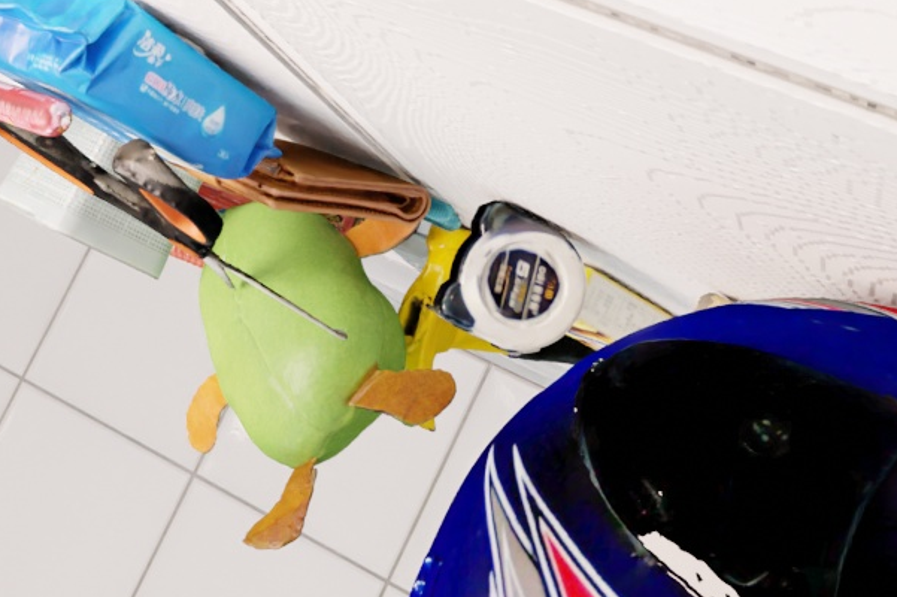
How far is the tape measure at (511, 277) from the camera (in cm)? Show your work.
Opposite edges: (546, 221), (487, 343)
Real size: about 6.6 cm
Size in the image = sqrt((546 - 487)^2 + (343 - 221)^2) = 136 px
Focal length: about 1370 px
Distance = focal length * real size / size in the image = 1370 * 6.6 / 136 = 66.5 cm
